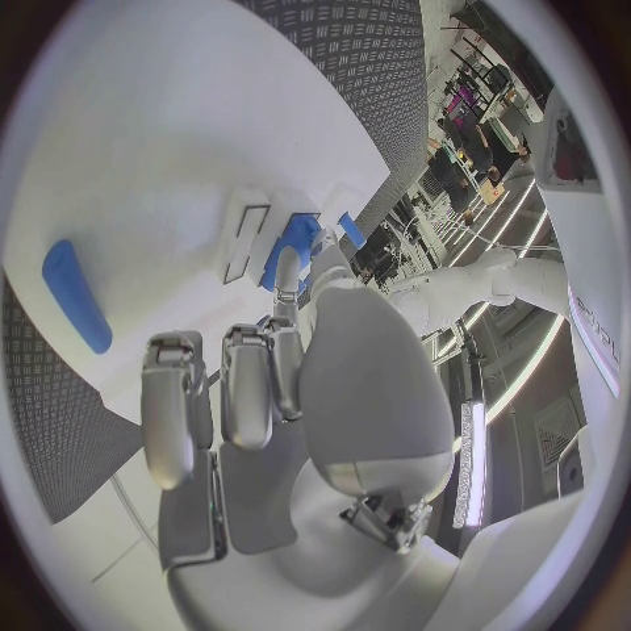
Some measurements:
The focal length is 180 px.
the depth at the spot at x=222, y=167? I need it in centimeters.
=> 6.8 cm.
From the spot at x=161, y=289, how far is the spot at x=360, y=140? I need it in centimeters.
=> 18.7 cm.
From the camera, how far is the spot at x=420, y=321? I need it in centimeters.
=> 33.2 cm.
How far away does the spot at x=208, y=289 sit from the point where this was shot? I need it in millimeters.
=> 129 mm.
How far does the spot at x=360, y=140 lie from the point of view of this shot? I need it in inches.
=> 5.1 in.
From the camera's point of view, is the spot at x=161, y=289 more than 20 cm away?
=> No.
